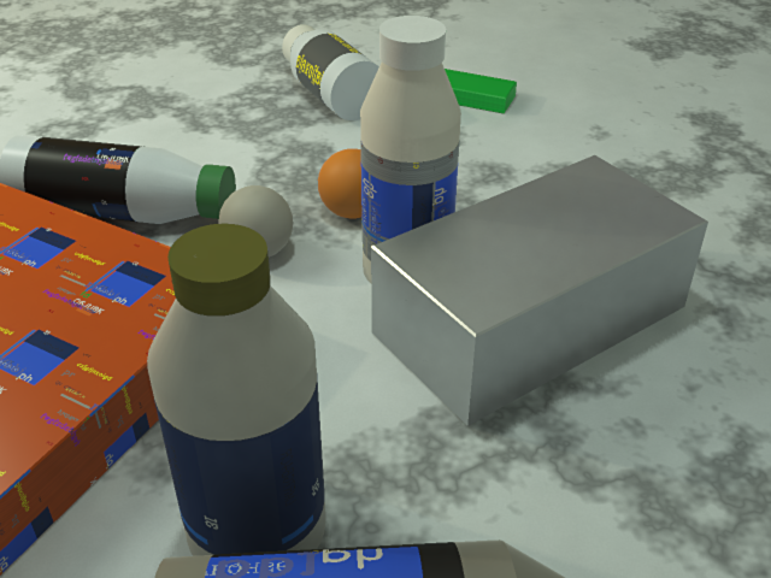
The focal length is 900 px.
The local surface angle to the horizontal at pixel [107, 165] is 32 deg.
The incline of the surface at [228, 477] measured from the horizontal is 90 deg.
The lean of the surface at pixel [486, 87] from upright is 89 deg.
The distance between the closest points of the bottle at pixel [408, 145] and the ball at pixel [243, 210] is 3.9 centimetres.
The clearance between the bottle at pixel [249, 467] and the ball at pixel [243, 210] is 13.3 centimetres.
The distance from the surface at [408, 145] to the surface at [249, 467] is 18.0 centimetres.
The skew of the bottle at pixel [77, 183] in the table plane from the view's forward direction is 80 deg.
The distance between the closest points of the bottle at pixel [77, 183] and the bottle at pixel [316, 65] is 11.1 centimetres.
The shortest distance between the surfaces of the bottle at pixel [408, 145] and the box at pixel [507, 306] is 0.9 centimetres.
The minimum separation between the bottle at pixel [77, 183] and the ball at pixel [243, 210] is 0.5 centimetres.
